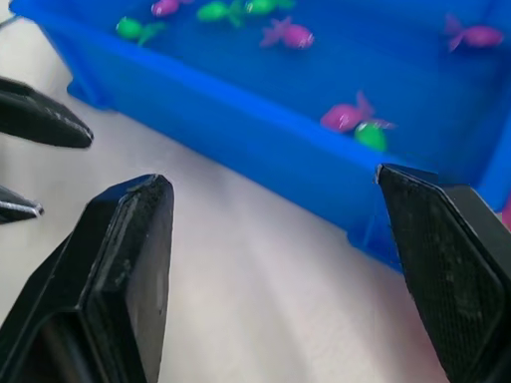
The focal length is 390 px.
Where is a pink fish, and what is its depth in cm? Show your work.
Position in the image: (297, 37)
Opposite edges: (263, 30), (312, 34)
Apparent size = √((312 − 263)² + (34 − 30)²) = 49 px
Actual size ≈ 3.9 cm
Distance = focal length × actual size / apparent size = 390 × 3.9 / 49 = 31.0 cm
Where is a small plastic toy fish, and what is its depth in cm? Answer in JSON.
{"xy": [476, 37], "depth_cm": 27.0}
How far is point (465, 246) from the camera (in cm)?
6.3
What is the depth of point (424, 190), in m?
0.076
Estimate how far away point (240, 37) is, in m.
0.310
